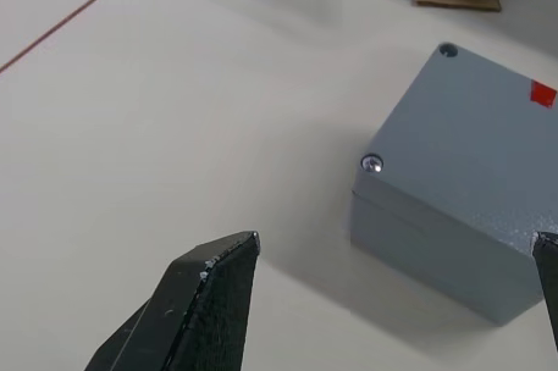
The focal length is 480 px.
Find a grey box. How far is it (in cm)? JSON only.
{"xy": [474, 166], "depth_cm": 16.1}
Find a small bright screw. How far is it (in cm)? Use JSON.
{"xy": [370, 161], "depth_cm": 15.9}
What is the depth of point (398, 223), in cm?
17.0
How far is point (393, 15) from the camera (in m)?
0.29
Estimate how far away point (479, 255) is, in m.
0.16
